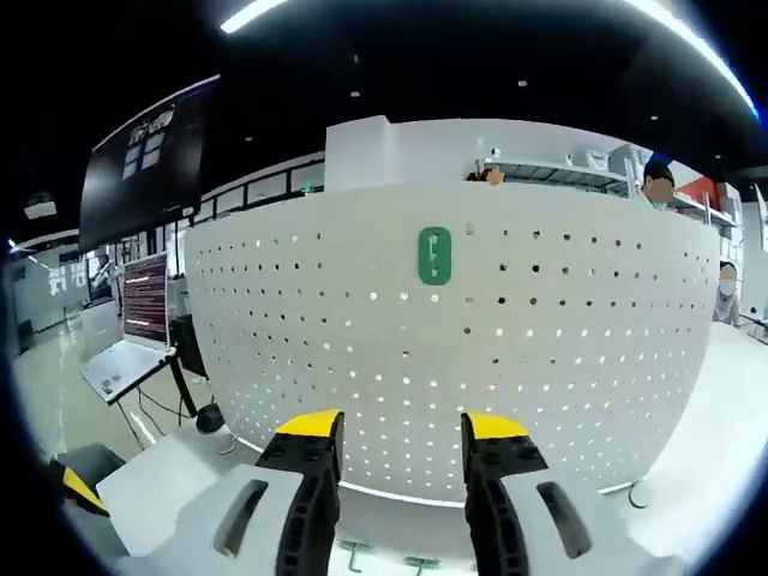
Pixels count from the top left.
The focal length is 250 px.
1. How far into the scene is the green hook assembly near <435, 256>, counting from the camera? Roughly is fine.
188 mm.
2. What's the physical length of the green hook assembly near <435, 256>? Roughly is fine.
44 mm.
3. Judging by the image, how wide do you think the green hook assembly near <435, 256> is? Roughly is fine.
25 mm.
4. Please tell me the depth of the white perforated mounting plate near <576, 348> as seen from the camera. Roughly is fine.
171 mm.
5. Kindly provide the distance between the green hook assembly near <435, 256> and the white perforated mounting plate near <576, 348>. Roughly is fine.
143 mm.
